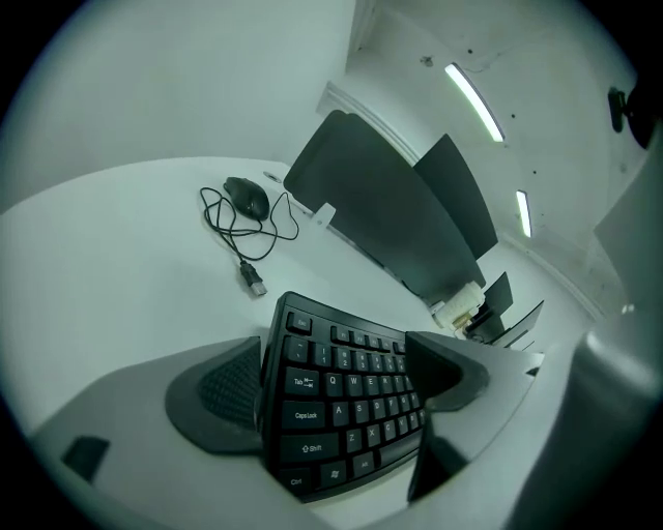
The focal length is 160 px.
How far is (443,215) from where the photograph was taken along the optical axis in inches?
14.95

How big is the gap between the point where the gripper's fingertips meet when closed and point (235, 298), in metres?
0.096

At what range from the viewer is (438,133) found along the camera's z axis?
2.153 m

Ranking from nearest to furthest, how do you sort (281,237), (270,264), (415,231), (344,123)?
(270,264)
(281,237)
(344,123)
(415,231)

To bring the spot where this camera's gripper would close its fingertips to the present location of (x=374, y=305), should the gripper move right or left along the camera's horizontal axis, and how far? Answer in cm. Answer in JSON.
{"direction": "right", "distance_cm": 6.9}

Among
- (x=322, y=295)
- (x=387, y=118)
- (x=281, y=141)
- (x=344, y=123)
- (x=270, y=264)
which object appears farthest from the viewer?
(x=387, y=118)

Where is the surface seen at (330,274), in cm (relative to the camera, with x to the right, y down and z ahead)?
(-0.5, 2.4, 26.2)

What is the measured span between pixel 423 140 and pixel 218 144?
3216 mm

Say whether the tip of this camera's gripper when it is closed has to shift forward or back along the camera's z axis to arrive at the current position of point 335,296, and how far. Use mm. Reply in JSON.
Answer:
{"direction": "forward", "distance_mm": 115}

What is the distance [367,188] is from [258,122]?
1.667 m

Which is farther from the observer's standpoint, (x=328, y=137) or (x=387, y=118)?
(x=387, y=118)

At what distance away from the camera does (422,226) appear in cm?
40.0

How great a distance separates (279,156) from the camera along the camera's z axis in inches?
87.32

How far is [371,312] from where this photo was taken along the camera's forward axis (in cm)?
26.0

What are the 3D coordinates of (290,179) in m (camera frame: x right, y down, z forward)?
(-0.106, -0.199, 0.353)

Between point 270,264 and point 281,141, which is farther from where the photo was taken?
point 281,141

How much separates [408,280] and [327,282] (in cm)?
38.5

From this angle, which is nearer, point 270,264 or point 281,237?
point 270,264

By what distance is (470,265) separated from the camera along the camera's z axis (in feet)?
1.546

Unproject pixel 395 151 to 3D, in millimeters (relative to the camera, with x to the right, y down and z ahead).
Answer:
(140, -248, 302)

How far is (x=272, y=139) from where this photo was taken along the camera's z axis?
1.654 m

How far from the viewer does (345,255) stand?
36.8 cm

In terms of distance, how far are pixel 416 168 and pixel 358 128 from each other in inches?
10.43

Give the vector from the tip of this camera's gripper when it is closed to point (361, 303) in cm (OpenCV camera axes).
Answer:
(3.8, 2.1, 14.9)

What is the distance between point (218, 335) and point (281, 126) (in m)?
2.413

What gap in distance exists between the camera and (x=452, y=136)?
83.87 inches

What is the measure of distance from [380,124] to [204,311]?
3233 mm
